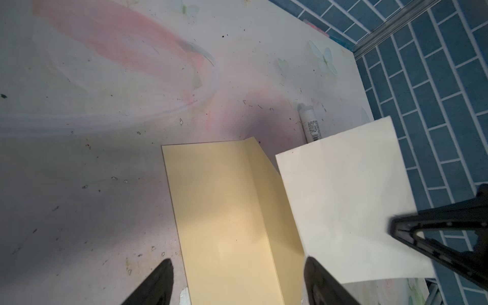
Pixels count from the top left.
The white glue stick near (311, 124) is the target; the vertical direction the cream letter near (348, 197) needs to travel in the image is up.
Which way the cream letter near (348, 197) moves to reach the yellow-tan envelope near (224, 211), left or right in the image: left.
Horizontal move in the image needed to bring the white glue stick near (311, 124) to the yellow-tan envelope near (224, 211): left.
Against the cream letter near (348, 197), in depth from the camera, the white glue stick near (311, 124) is farther.
